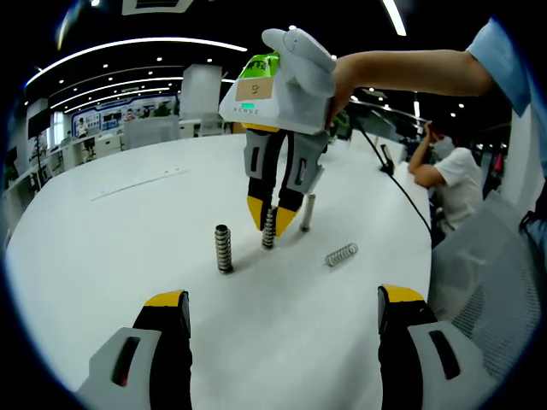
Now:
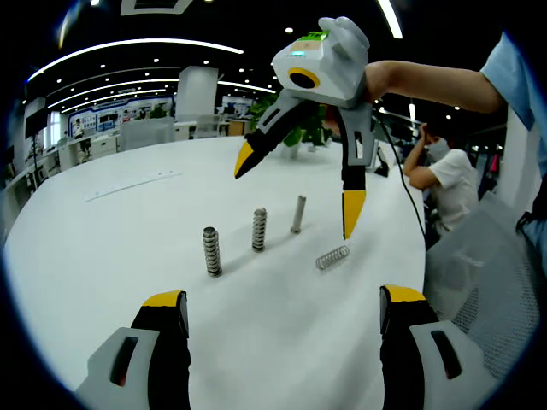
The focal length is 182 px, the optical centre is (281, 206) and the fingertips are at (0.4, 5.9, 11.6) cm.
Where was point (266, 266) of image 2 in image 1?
[275, 264]
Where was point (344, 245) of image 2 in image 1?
[353, 242]
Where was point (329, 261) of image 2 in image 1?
[338, 259]
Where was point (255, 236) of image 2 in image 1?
[265, 233]
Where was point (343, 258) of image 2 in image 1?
[351, 256]
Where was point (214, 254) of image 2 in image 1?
[226, 252]
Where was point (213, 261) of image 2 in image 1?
[224, 259]
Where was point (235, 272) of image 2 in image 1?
[245, 269]
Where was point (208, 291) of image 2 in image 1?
[217, 289]
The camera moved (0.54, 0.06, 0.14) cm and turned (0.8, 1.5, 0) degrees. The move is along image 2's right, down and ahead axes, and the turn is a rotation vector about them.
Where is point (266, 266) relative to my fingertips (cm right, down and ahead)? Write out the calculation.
Match in image 1: (275, 264)
Lens distortion: small
Corrected for the turn = (275, 264) rotated by (-0.8, -1.5, 0) degrees = (270, 267)
Shift in x = 270 - 266 = 4 px, too small to triangulate
Depth ~ 21.0 cm
Right of the camera ~ -1.8 cm
Down from the camera ~ 7.2 cm
Offset = (right, down, depth) - fingertips = (-1.8, 7.2, 21.0) - (0.4, 5.9, 11.6) = (-2.2, 1.3, 9.4) cm
Between the fingers? no
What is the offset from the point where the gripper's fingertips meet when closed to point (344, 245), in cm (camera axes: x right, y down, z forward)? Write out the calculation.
Match in image 1: (353, 242)
Lens distortion: small
Corrected for the turn = (353, 242) rotated by (-0.8, -1.5, 0) degrees = (348, 244)
Shift in x = 348 - 344 = 4 px, too small to triangulate
Depth ~ 24.2 cm
Right of the camera ~ 9.0 cm
Down from the camera ~ 5.5 cm
Offset = (right, down, depth) - fingertips = (9.0, 5.5, 24.2) - (0.4, 5.9, 11.6) = (8.6, -0.4, 12.6) cm
Between the fingers? no
